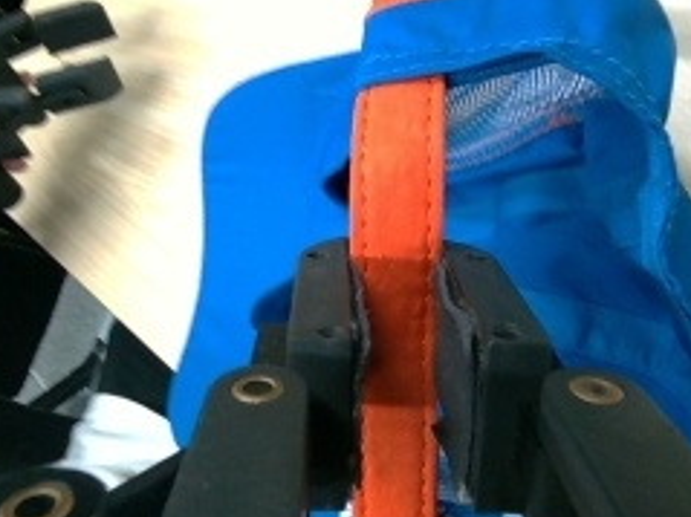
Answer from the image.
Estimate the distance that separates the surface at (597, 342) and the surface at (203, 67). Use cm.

approximately 25.8 cm

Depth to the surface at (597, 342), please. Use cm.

approximately 18.4 cm

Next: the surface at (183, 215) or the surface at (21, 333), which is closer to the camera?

the surface at (183, 215)

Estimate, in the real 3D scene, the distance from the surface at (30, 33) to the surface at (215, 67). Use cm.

approximately 11.1 cm

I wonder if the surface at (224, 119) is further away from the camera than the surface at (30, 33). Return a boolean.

false

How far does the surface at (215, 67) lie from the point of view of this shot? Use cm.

approximately 34.0 cm

